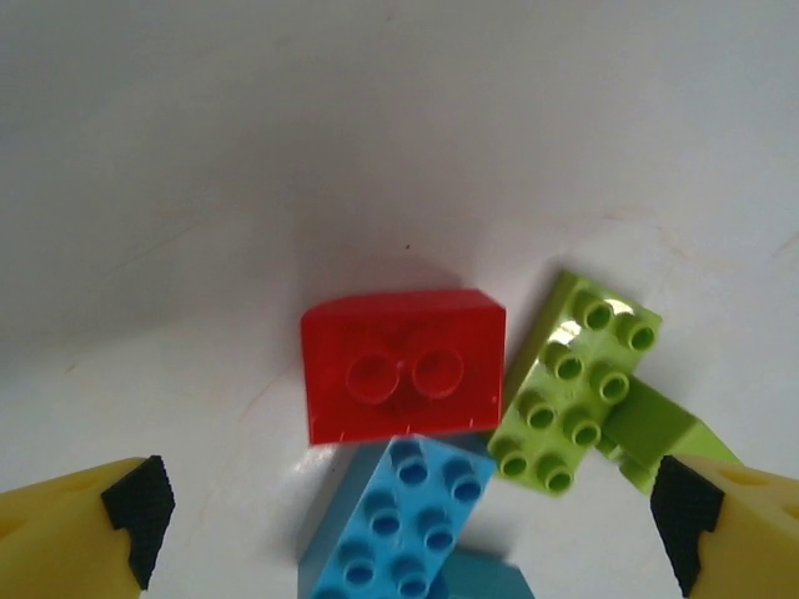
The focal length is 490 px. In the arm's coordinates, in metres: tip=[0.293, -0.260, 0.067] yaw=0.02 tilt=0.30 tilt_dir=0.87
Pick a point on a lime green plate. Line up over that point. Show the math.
Lime green plate: pixel (574, 381)
Spot straight below the gripper: (386, 421)
Offset right in the picture ≈ 0.056 m
Offset up in the picture ≈ 0.001 m
Picture right, in the arm's axes = (cos(yaw), sin(yaw)) = (cos(0.02), sin(0.02)) = (1.000, 0.020)
Picture up, in the arm's axes = (-sin(yaw), cos(yaw)) = (-0.020, 1.000)
Move = offset right * picture right + offset up * picture up = 0.056 * (1.000, 0.020) + 0.001 * (-0.020, 1.000) = (0.056, 0.002) m
New position = tip + move = (0.293, -0.260) + (0.056, 0.002) = (0.349, -0.258) m
Length of the move = sqrt(0.056^2 + 0.002^2) = 0.056 m
Lined up to begin with (within 0.02 m)? 0.056 >= 0.02, so no
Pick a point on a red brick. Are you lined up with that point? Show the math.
Red brick: pixel (402, 365)
Spot straight below the gripper: (386, 421)
Offset right in the picture ≈ 0.004 m
Offset up in the picture ≈ 0.014 m
Picture right, in the arm's axes = (cos(yaw), sin(yaw)) = (cos(0.02), sin(0.02)) = (1.000, 0.020)
Picture up, in the arm's axes = (-sin(yaw), cos(yaw)) = (-0.020, 1.000)
Move = offset right * picture right + offset up * picture up = 0.004 * (1.000, 0.020) + 0.014 * (-0.020, 1.000) = (0.004, 0.014) m
New position = tip + move = (0.293, -0.260) + (0.004, 0.014) = (0.297, -0.246) m
Length of the move = sqrt(0.004^2 + 0.014^2) = 0.015 m
Lined up (within 0.02 m)? 0.015 < 0.02, so yes
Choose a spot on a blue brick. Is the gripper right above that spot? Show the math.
Blue brick: pixel (418, 499)
Spot straight below the gripper: (386, 421)
Offset right in the picture ≈ 0.008 m
Offset up in the picture ≈ -0.025 m
Picture right, in the arm's axes = (cos(yaw), sin(yaw)) = (cos(0.02), sin(0.02)) = (1.000, 0.020)
Picture up, in the arm's axes = (-sin(yaw), cos(yaw)) = (-0.020, 1.000)
Move = offset right * picture right + offset up * picture up = 0.008 * (1.000, 0.020) + (-0.025) * (-0.020, 1.000) = (0.009, -0.025) m
New position = tip + move = (0.293, -0.260) + (0.009, -0.025) = (0.302, -0.285) m
Length of the move = sqrt(0.009^2 + (-0.025)^2) = 0.027 m
Lined up (within 0.02 m)? 0.027 >= 0.02, so no
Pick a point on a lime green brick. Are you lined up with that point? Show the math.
Lime green brick: pixel (652, 433)
Spot straight below the gripper: (386, 421)
Offset right in the picture ≈ 0.072 m
Offset up in the picture ≈ -0.010 m
Picture right, in the arm's axes = (cos(yaw), sin(yaw)) = (cos(0.02), sin(0.02)) = (1.000, 0.020)
Picture up, in the arm's axes = (-sin(yaw), cos(yaw)) = (-0.020, 1.000)
Move = offset right * picture right + offset up * picture up = 0.072 * (1.000, 0.020) + (-0.010) * (-0.020, 1.000) = (0.072, -0.009) m
New position = tip + move = (0.293, -0.260) + (0.072, -0.009) = (0.365, -0.269) m
Length of the move = sqrt(0.072^2 + (-0.009)^2) = 0.073 m
Lined up (within 0.02 m)? 0.073 >= 0.02, so no
